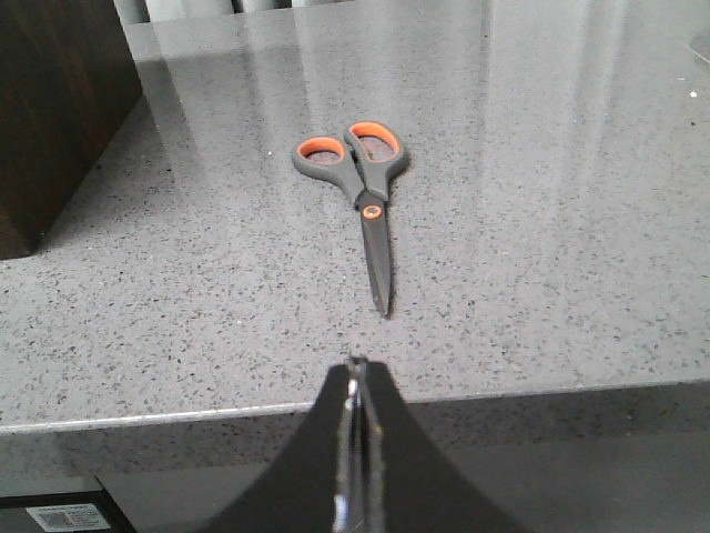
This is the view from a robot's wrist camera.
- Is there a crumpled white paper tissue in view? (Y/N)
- N
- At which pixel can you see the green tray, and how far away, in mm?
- This photo doesn't show any green tray.
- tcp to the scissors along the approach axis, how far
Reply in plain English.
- The scissors is 228 mm ahead.
